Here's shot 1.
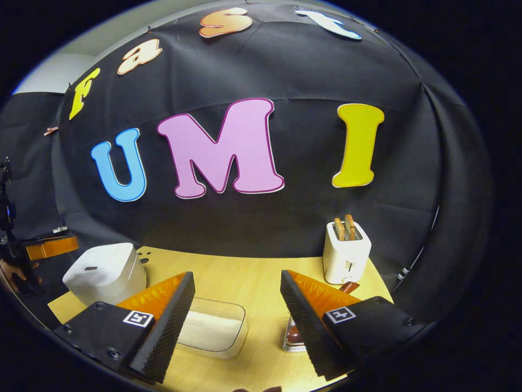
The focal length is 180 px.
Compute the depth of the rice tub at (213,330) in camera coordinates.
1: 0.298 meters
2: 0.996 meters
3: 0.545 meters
1
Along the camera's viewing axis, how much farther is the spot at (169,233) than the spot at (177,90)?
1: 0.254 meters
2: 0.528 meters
1
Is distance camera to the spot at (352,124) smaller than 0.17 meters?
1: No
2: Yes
1
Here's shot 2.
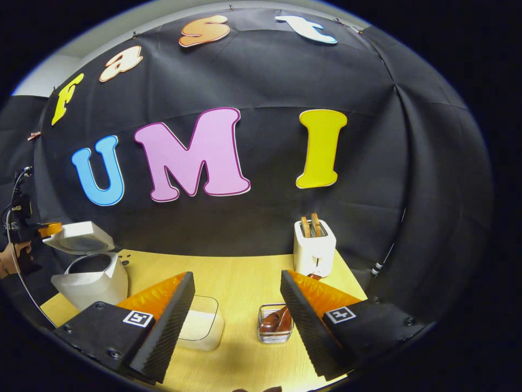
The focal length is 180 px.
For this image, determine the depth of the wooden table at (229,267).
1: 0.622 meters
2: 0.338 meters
1
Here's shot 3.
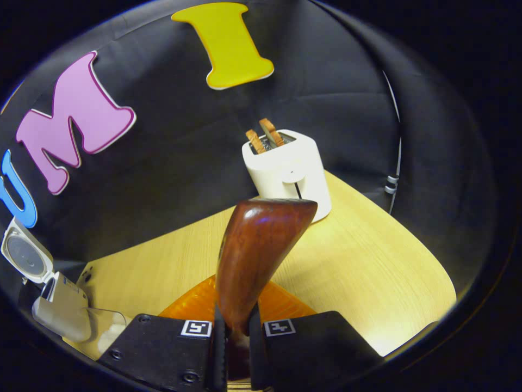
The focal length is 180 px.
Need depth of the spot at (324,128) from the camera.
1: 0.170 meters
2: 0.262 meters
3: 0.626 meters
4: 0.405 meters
4
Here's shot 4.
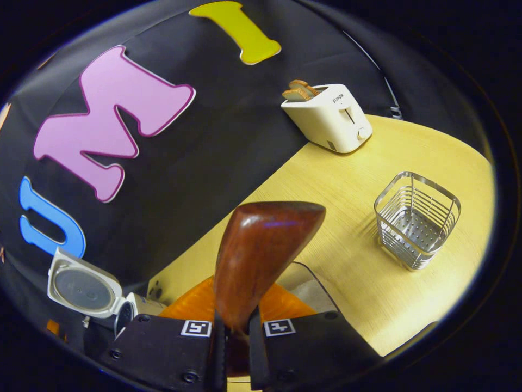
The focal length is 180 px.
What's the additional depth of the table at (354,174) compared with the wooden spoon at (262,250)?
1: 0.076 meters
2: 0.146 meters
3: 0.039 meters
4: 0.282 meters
4
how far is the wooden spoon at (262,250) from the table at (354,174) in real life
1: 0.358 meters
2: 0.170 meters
1
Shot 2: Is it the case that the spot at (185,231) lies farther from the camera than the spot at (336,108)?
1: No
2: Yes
2
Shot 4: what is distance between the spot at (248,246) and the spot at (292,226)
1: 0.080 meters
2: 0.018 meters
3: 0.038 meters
2
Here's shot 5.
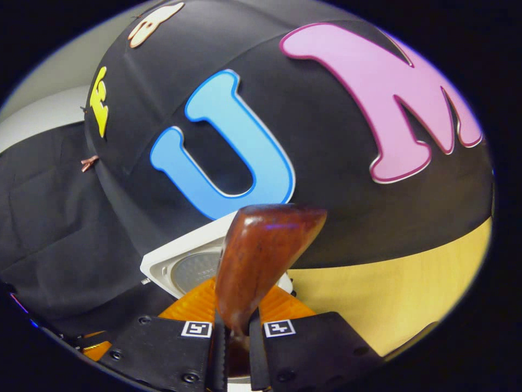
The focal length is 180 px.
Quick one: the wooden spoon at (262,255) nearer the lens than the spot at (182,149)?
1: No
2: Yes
2
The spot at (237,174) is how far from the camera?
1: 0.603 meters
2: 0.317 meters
2
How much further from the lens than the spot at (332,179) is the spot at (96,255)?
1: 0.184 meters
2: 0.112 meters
1
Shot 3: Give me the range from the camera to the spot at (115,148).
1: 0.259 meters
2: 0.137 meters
1
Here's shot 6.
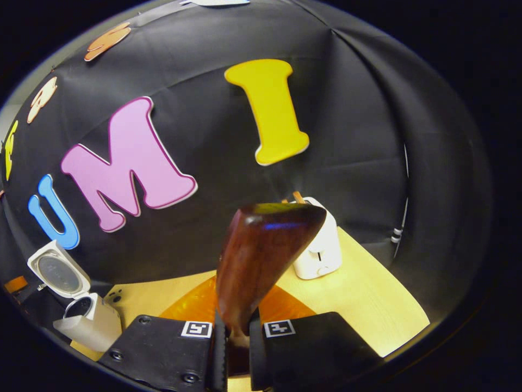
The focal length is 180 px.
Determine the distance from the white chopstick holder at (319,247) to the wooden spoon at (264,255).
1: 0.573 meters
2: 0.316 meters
2
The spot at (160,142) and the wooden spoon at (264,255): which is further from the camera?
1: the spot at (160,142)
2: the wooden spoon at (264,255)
1
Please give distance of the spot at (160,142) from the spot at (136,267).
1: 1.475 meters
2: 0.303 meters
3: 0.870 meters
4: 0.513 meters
4
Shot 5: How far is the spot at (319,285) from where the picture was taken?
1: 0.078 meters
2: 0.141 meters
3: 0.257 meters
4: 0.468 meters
4
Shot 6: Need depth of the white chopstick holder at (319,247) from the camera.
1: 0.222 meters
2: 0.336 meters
2
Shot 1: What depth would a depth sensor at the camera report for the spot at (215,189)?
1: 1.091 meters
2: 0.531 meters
2
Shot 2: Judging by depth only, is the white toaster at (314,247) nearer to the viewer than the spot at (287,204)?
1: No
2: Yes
2
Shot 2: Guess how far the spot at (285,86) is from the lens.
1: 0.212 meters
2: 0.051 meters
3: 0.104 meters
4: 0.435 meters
4
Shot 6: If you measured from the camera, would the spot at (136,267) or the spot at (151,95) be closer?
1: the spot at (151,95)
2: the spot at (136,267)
1
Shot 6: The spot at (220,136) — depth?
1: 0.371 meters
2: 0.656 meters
1
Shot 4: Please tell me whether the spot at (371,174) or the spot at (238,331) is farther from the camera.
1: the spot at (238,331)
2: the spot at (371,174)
2
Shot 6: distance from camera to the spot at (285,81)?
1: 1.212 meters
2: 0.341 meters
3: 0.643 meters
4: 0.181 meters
2
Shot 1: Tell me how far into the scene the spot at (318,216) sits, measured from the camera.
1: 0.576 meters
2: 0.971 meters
1
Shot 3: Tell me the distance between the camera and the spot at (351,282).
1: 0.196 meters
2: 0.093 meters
1
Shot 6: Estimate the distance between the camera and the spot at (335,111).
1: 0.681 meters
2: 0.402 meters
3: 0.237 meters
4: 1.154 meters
2
